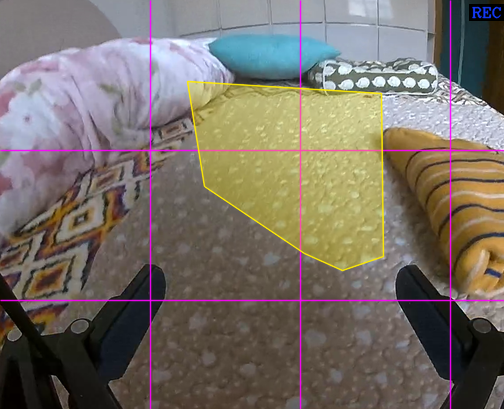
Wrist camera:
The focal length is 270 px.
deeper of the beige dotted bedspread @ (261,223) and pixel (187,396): The beige dotted bedspread @ (261,223)
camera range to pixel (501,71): 179 cm
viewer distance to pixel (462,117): 54 cm
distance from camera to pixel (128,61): 49 cm
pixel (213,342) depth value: 20 cm
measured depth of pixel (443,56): 222 cm
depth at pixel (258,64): 79 cm
